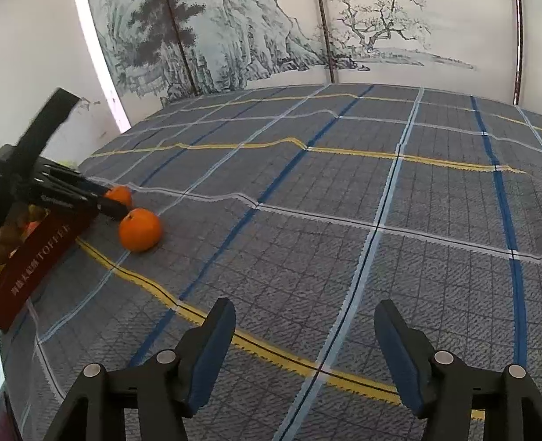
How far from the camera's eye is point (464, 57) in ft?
1.374

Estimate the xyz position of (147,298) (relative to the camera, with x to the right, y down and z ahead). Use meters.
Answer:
(-0.093, 0.056, 0.180)

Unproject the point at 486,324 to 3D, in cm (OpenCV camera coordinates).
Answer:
(11.6, 5.6, 10.4)

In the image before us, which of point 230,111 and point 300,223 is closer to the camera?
point 300,223

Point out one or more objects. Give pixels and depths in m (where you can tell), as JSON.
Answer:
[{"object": "painted landscape screen", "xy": [258, 23], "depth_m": 0.624}, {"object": "red tin", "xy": [35, 262]}]

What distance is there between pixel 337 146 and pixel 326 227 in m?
0.134

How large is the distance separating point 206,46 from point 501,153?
0.857 metres

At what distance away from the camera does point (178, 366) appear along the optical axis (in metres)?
0.070

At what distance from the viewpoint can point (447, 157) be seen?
0.231 m

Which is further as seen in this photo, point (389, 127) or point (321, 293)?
point (389, 127)

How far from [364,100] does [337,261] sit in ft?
1.165

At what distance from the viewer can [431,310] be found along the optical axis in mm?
123

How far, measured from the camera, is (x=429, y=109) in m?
0.343

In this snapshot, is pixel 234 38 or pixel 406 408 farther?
pixel 234 38

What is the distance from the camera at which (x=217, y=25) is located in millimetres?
666

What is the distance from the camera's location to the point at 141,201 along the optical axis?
11.83 inches

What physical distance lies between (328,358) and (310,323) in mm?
23

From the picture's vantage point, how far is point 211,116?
53.0cm
